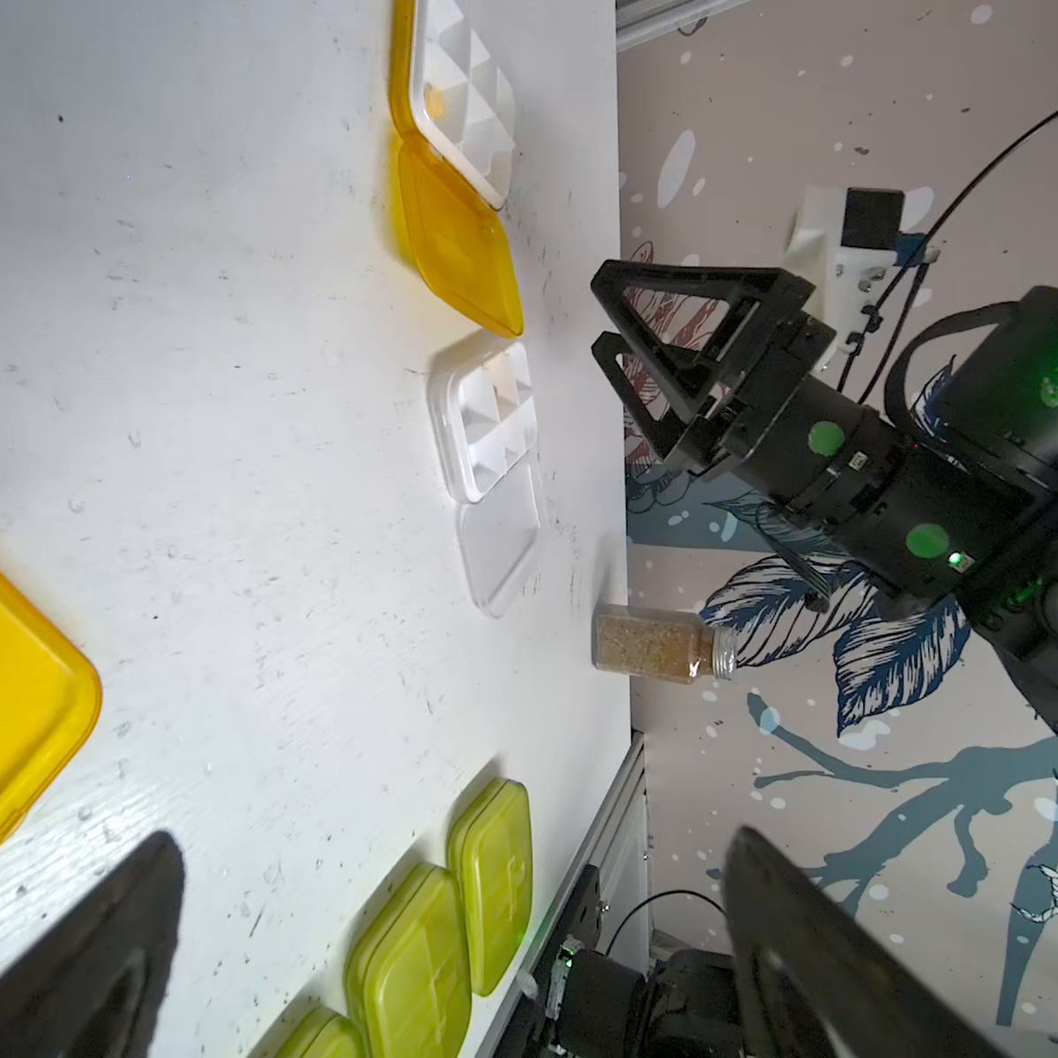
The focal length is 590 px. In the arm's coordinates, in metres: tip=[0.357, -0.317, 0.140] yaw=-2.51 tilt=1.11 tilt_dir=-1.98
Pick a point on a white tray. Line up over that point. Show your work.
White tray: pixel (461, 90)
Where the gripper would land: (54, 726)
Gap right in the image: about 0.177 m
Gap up in the image: about 0.249 m
Image right, in the arm's axes = (cos(yaw), sin(yaw)) = (cos(-2.51), sin(-2.51)) = (-0.807, -0.590)
Image up, in the arm's axes = (-sin(yaw), cos(yaw)) = (0.590, -0.807)
Move = gap right * image right + gap up * image up = 0.177 * (-0.807, -0.590) + 0.249 * (0.590, -0.807) = (0.004, -0.305) m
New position = tip + move = (0.357, -0.317) + (0.004, -0.305) = (0.361, -0.622) m
Distance to move = sqrt(0.004^2 + (-0.305)^2) = 0.305 m
Lined up before moving (within 0.02 m)? 0.305 >= 0.02, so no
